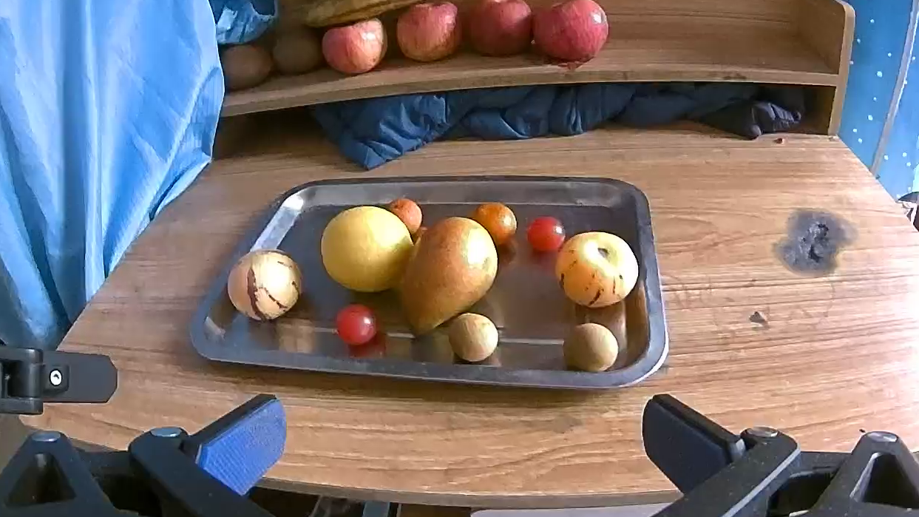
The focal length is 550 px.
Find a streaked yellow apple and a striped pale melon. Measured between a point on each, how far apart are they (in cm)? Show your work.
Streaked yellow apple: pixel (597, 269), depth ≈ 30.7 cm
Striped pale melon: pixel (264, 284), depth ≈ 33.6 cm
Offset in the image plane ≈ 20.3 cm
Depth offset = 33.6 - 30.7 = 2.9 cm
Straight-line distance = √(offset in the image plane² + depth offset²) = √(20.3² + 2.9²) = 20.5 cm
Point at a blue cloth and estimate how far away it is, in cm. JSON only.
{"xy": [532, 112], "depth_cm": 50.4}
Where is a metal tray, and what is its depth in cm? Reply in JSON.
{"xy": [650, 275], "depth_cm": 33.0}
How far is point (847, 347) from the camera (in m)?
0.28
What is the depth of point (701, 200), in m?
0.40
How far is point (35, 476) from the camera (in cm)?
6.5
